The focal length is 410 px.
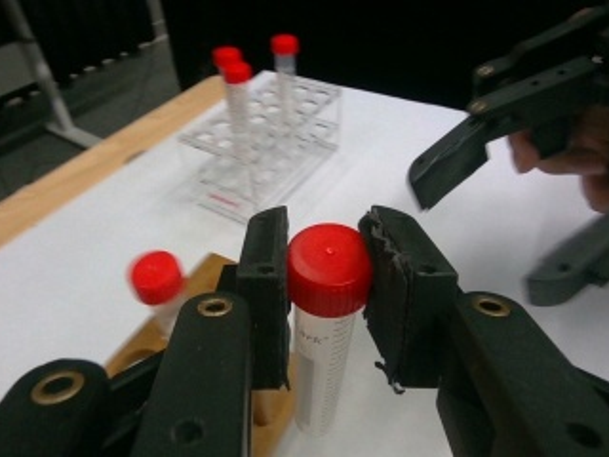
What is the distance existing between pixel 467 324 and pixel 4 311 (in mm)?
357

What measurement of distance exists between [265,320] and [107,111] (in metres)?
2.076

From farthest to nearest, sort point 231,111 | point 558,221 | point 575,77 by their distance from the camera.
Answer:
point 558,221 → point 231,111 → point 575,77

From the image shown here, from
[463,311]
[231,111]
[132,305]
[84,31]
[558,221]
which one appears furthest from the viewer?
[84,31]

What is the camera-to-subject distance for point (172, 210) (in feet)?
1.293

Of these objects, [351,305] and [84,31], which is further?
[84,31]

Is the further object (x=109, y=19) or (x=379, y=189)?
(x=109, y=19)

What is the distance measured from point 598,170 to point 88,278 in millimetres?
357

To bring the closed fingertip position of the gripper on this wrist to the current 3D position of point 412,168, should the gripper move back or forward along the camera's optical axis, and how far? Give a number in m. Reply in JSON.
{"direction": "forward", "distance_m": 0.071}

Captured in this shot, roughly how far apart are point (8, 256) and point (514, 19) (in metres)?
0.873

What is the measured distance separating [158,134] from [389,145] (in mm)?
298

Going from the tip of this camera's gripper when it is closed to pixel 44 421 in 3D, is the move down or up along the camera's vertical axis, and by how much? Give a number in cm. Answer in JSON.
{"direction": "down", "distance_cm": 1.6}

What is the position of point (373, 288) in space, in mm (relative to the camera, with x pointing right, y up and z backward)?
(14, -13, -87)

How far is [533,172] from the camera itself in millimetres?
428

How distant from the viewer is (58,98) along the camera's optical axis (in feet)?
5.200

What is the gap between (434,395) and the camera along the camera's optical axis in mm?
259

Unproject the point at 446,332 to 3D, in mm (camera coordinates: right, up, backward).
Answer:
(24, -18, -72)

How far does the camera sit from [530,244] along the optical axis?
35.4 cm

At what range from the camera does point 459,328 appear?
67 mm

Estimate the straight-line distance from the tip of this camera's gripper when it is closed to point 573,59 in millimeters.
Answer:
151

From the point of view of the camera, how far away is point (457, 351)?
2.68 inches

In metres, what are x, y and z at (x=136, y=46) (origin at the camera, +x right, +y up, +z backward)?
(-0.976, 1.052, -2.346)

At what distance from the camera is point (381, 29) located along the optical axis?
966 mm

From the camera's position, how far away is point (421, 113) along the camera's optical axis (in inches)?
20.71

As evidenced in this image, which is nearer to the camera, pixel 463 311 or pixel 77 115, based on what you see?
pixel 463 311

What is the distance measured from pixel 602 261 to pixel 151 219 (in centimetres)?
34.7

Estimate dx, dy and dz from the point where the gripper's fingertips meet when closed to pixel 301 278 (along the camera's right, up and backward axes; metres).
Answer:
(-0.006, -0.002, 0.031)
